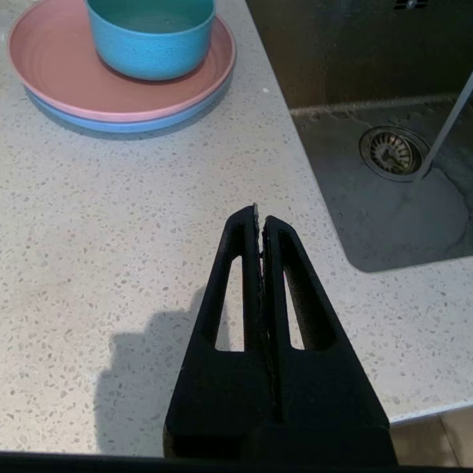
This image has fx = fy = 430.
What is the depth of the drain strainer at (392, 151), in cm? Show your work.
Actual size: about 9.7 cm
Edge pixels: (361, 138), (421, 164)
Size in pixels = sqrt((421 - 361)^2 + (164 - 138)^2) = 65 px
Distance = focal length * actual size / size in pixels = 430 * 9.7 / 65 = 64.2 cm
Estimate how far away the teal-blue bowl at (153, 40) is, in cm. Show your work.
Actual size: about 9.4 cm
Edge pixels: (93, 40), (209, 40)
Size in pixels = 209 - 93 = 116 px
Distance = focal length * actual size / size in pixels = 430 * 9.4 / 116 = 34.8 cm
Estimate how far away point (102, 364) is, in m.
0.242
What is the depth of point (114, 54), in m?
0.346
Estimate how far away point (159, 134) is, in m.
0.340
